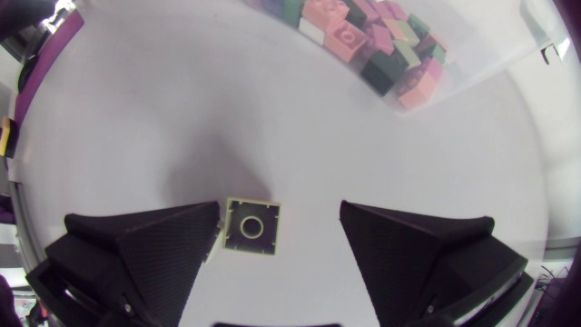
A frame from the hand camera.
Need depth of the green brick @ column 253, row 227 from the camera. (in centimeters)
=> 11.5
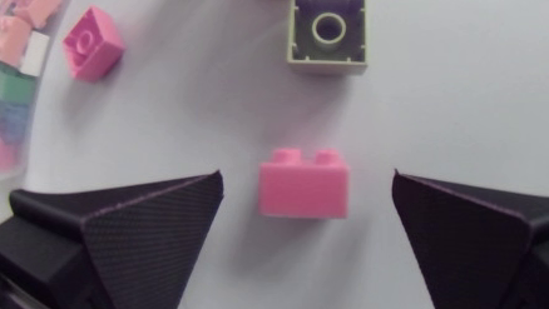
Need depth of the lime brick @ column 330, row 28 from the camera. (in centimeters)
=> 10.6
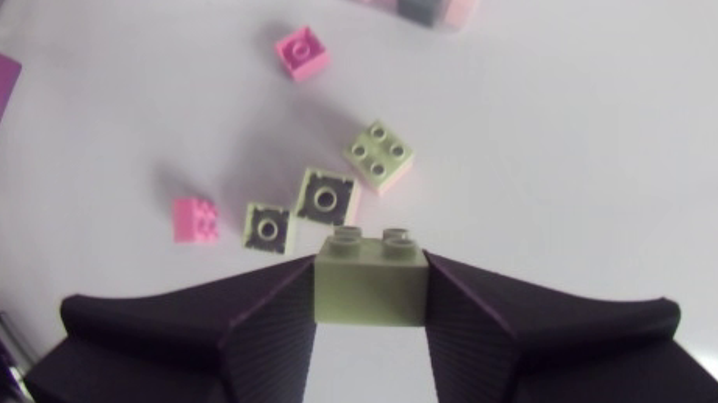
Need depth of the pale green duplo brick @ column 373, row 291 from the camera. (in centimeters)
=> 9.2
